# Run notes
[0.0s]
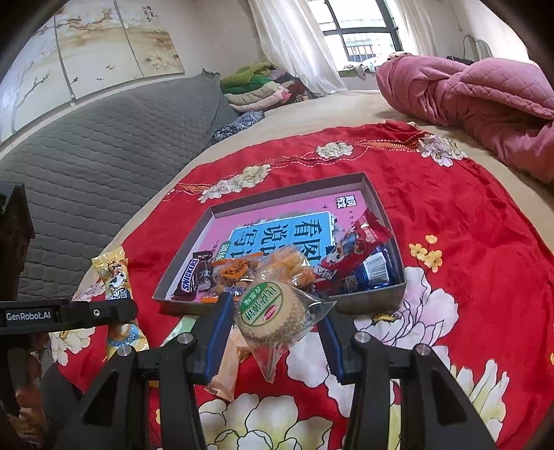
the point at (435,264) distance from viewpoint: 7.0 inches
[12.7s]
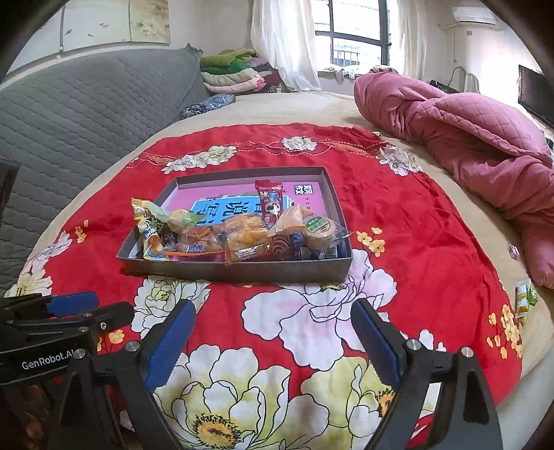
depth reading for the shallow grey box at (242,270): 8.6 inches
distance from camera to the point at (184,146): 23.0 inches
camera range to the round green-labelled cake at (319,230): 8.4 inches
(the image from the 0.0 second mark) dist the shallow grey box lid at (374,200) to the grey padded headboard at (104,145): 36.6 inches
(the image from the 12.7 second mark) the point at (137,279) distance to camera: 9.2 inches
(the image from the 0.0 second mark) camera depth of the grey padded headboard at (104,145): 22.6 inches
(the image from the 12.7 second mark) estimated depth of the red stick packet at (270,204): 10.2 inches
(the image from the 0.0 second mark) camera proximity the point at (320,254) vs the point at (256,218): The point at (320,254)
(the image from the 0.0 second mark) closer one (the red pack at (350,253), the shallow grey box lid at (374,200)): The red pack
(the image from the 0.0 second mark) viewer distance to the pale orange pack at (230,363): 6.6 inches
